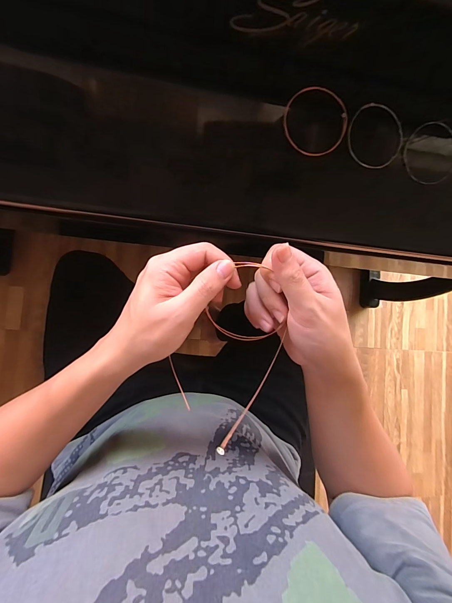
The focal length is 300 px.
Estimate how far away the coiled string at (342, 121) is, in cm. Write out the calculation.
Endpoints: (315, 85), (315, 157)
Actual size ~ 8.3 cm
Apparent size = 157 - 85 = 72 px
Distance = focal length * actual size / apparent size = 300 * 8.3 / 72 = 34.6 cm
